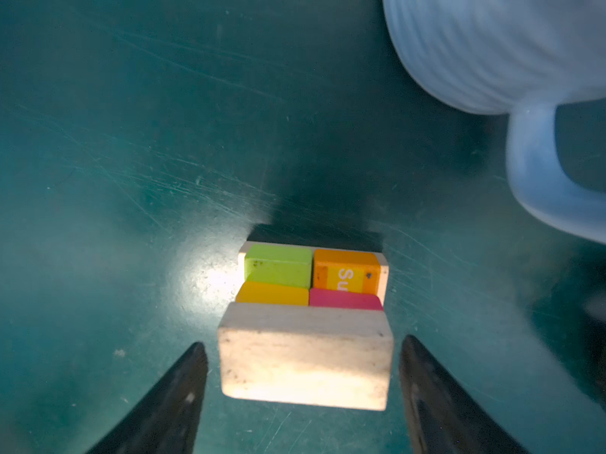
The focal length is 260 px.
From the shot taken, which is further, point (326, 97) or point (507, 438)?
point (326, 97)

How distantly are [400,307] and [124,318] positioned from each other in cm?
16.9

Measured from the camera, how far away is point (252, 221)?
13.6cm

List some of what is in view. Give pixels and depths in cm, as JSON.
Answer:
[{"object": "tan bar", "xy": [305, 362], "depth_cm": 9.0}]

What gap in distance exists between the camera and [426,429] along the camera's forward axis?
83 mm

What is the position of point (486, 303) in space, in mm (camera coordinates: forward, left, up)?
(145, -100, -39)

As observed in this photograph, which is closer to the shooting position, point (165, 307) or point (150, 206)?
point (150, 206)

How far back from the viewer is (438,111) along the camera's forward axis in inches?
4.52

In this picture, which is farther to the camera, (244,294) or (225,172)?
(225,172)

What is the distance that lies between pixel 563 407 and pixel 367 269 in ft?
0.534

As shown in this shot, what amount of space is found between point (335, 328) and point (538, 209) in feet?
0.276

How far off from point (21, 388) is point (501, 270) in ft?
1.065

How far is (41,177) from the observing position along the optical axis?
13.4 centimetres

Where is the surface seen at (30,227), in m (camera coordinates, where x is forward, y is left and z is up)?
(0.145, 0.160, 0.000)

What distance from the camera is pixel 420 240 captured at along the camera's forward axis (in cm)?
13.5

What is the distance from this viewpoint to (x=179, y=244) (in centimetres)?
14.3

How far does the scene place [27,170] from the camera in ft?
0.438

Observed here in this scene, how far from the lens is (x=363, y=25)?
0.344ft
